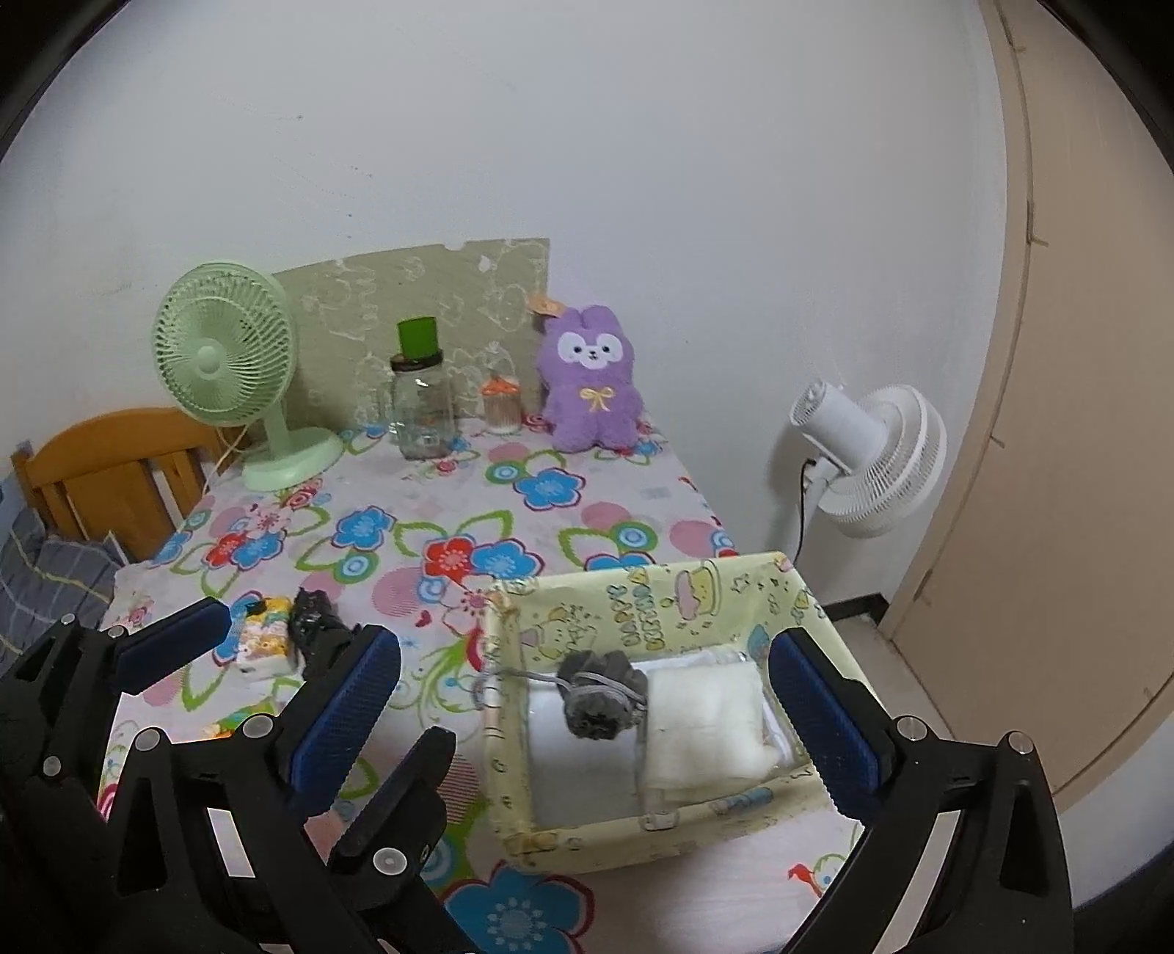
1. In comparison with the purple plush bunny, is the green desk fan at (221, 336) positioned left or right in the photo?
Left.
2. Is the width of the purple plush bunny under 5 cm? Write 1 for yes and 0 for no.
0
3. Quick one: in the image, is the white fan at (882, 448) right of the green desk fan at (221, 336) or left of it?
Right.
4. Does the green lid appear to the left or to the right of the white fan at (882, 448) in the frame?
Left.
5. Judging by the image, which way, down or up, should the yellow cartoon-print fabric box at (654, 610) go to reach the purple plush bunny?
Up.
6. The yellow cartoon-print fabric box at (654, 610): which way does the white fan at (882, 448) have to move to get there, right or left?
Left.
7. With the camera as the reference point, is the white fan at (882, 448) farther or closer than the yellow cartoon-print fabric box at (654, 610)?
Farther.
